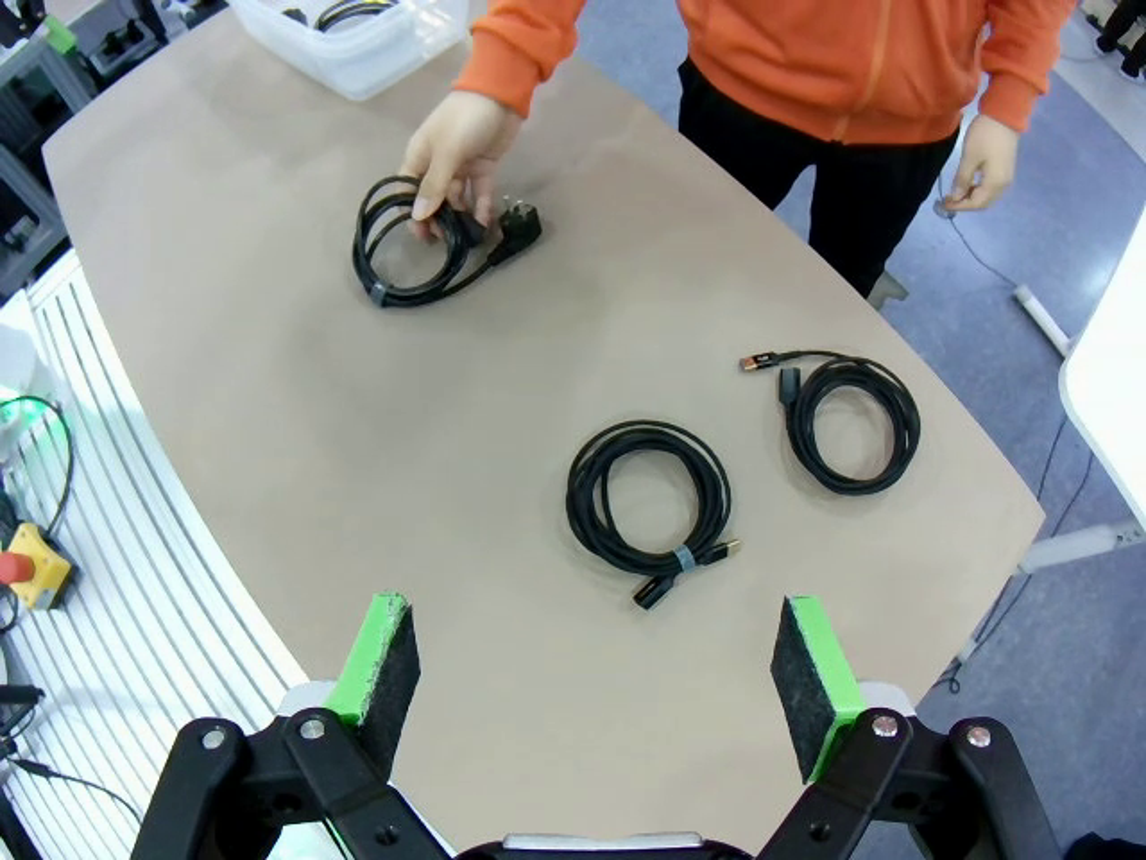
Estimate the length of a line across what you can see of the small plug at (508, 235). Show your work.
Physical size: about 5.2 cm
Opposite edges: (492, 249), (536, 212)
Apparent size = sqrt((536 - 492)^2 + (249 - 212)^2) = 57 px
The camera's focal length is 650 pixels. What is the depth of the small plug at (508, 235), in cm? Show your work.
Depth = focal length * physical size / apparent size = 650 * 5.2 / 57 = 59.3 cm
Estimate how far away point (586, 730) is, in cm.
46.5
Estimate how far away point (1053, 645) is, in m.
1.355
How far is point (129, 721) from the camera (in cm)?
57.1
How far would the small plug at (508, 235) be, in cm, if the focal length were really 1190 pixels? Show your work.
Depth = focal length * physical size / apparent size = 1190 * 5.2 / 57 = 108.6 cm
